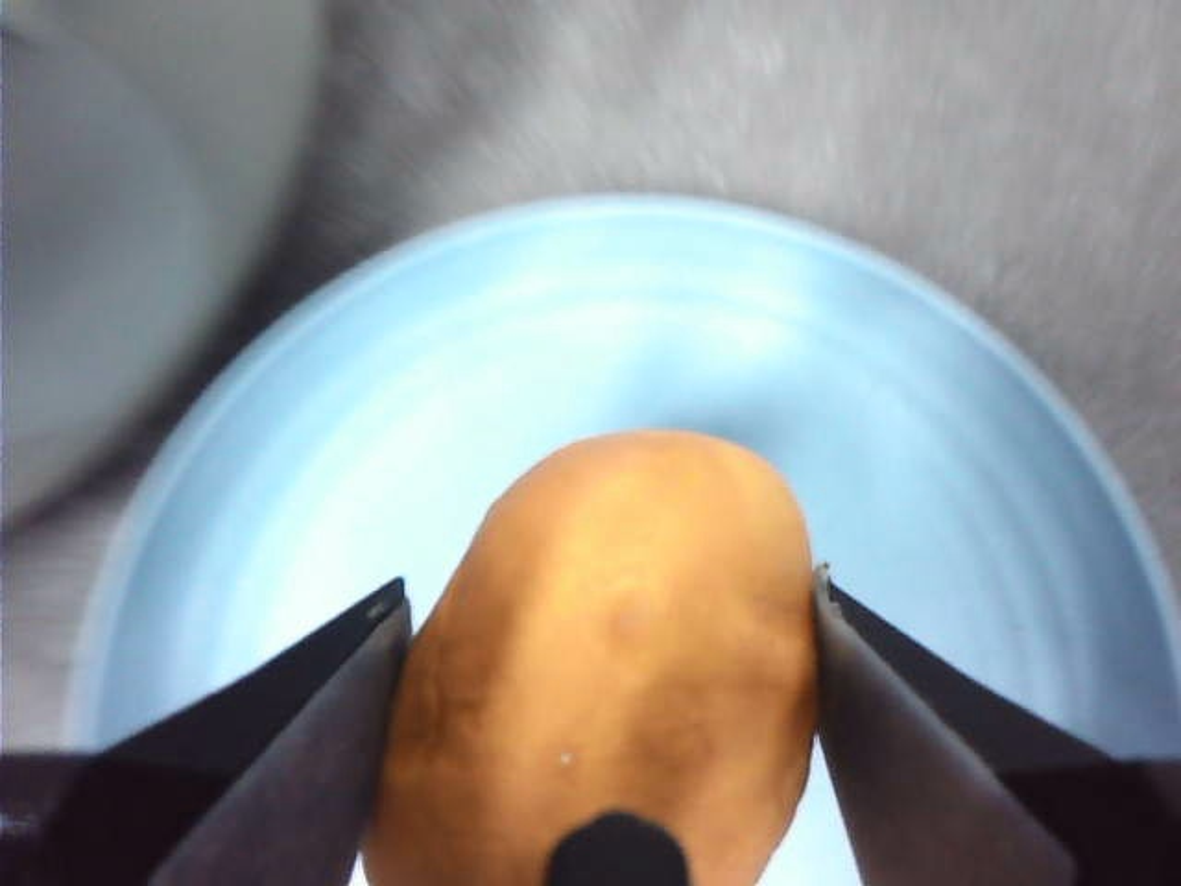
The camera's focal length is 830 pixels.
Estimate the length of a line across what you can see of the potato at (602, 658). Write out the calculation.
Real span ≈ 5.6 cm
Edges: (408, 658), (814, 658)
Apparent span = 814 − 408 = 406 px
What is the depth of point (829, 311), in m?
0.179
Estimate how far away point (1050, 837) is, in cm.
7.2
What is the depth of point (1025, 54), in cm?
20.7
